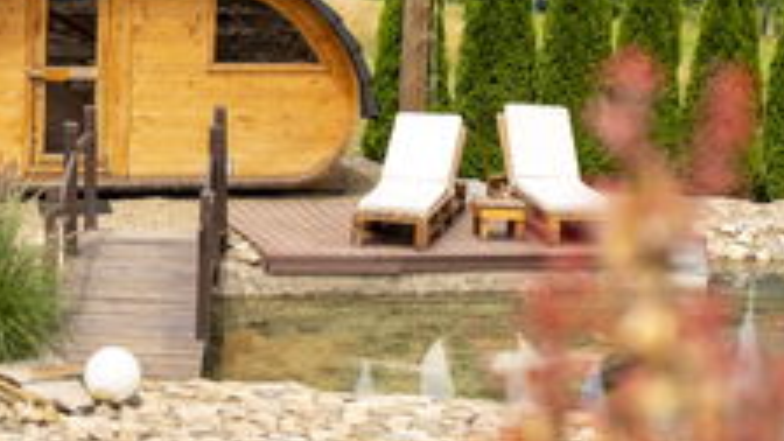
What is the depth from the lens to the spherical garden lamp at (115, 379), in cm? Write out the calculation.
Opposite edges: (81, 375), (142, 375)
True size across the line of sight ≈ 27.1 cm
Size in pixels = 142 − 81 = 61 px
Focal length ≈ 1950 px
Distance from the camera = focal length × true size ÷ size in pixels = 1950 × 27.1 ÷ 61 = 866.3 cm
